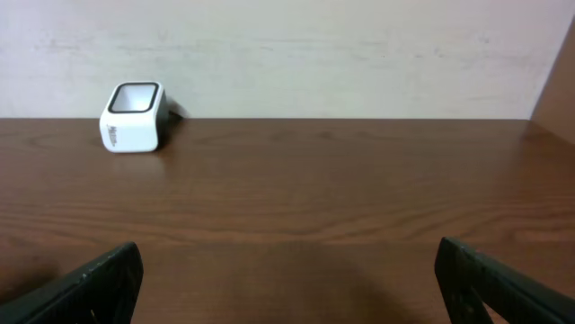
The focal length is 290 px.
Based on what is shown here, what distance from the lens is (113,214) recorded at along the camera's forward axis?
1.160 ft

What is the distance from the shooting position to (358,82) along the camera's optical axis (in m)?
0.563

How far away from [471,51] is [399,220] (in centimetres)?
39.1

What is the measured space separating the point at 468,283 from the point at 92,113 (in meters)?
0.701

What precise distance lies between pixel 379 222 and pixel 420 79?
350 millimetres

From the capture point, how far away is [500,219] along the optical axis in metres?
0.346

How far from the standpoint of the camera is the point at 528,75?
1.813 ft

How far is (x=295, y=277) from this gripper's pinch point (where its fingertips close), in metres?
0.198

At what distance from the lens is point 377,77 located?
559mm

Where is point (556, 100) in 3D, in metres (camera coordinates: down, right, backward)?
(-0.113, 0.507, -0.539)

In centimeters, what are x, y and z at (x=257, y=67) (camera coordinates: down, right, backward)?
(-17.7, -5.2, -55.2)

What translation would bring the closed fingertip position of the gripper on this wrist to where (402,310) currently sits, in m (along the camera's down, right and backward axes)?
(0.094, 0.102, -0.155)

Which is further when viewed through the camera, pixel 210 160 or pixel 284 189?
pixel 210 160

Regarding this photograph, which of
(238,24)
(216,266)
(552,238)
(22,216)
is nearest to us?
(216,266)

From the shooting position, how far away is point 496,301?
0.230ft

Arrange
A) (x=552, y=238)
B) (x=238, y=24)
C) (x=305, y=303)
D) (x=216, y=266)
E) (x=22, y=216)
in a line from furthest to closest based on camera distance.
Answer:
(x=238, y=24), (x=22, y=216), (x=552, y=238), (x=216, y=266), (x=305, y=303)

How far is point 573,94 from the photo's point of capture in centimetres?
50.7

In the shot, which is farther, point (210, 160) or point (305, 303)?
point (210, 160)

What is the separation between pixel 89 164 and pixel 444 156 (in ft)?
1.854

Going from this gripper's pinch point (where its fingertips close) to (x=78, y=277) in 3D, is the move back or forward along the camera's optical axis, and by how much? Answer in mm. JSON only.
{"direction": "back", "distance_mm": 24}

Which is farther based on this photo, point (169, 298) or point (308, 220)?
point (308, 220)

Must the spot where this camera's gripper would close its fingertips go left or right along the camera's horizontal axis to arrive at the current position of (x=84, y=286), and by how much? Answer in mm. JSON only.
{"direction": "left", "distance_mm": 48}

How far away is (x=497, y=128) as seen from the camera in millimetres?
566

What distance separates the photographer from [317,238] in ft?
1.050

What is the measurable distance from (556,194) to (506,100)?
10.40 inches

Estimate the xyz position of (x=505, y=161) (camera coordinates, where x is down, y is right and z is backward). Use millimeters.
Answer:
(1, 351, -460)

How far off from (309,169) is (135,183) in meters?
0.250
